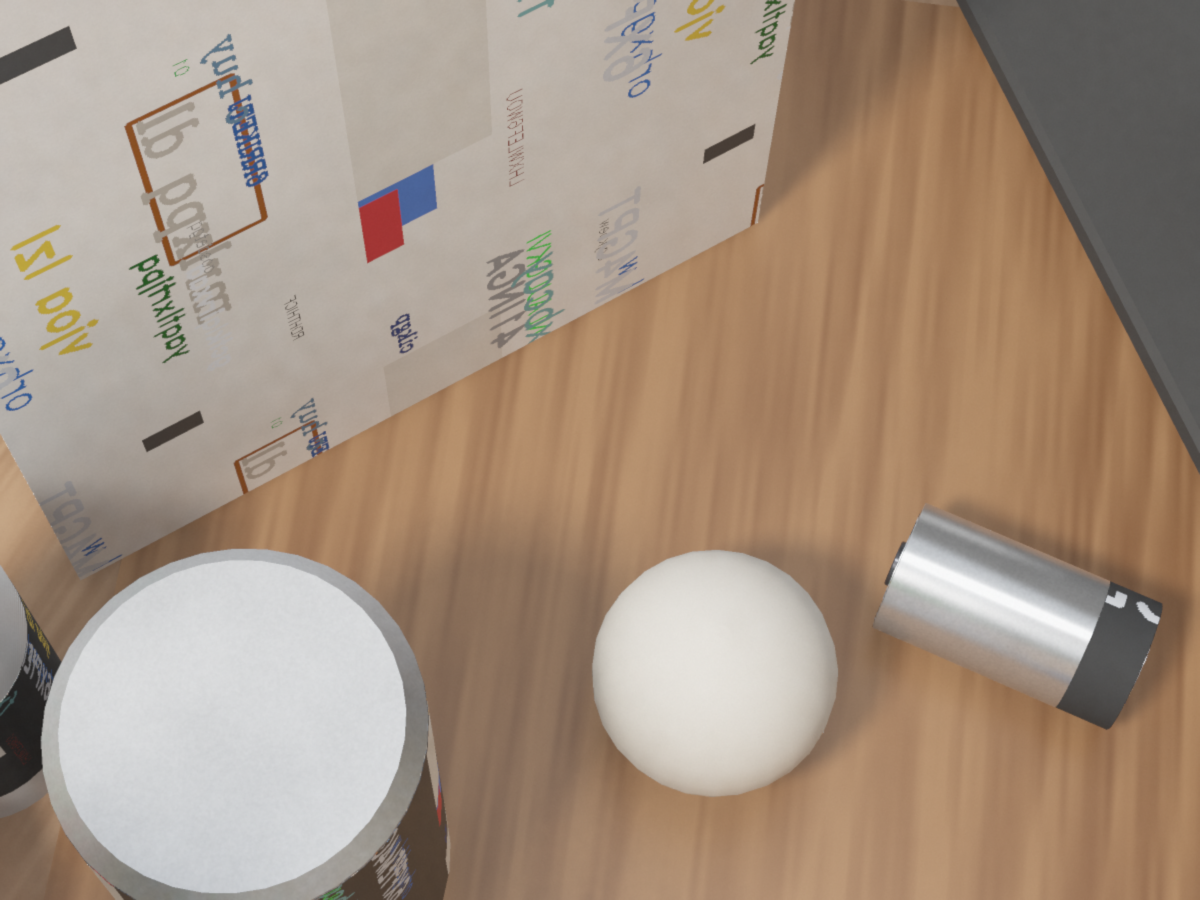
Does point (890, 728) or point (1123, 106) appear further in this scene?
point (1123, 106)

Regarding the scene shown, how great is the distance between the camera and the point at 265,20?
403mm

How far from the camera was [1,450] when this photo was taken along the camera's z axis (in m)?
0.568

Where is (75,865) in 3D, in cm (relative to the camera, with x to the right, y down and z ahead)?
(-12.3, 9.8, 52.5)

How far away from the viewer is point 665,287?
59.0 centimetres

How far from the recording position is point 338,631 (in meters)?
0.433

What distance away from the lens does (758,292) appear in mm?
590

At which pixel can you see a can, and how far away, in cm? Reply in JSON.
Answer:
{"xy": [247, 739], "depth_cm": 42.4}

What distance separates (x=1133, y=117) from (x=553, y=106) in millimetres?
194

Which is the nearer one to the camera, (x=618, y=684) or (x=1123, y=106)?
(x=618, y=684)

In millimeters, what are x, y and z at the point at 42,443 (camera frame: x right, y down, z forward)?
(-121, -1, 486)

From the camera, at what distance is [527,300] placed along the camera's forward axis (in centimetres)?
56.0

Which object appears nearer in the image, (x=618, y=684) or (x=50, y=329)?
(x=50, y=329)

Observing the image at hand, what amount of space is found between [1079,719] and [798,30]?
209 millimetres

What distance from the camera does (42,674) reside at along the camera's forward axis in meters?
0.497

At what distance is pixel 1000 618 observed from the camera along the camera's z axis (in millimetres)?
522

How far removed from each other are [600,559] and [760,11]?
143mm

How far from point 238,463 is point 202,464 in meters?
0.012
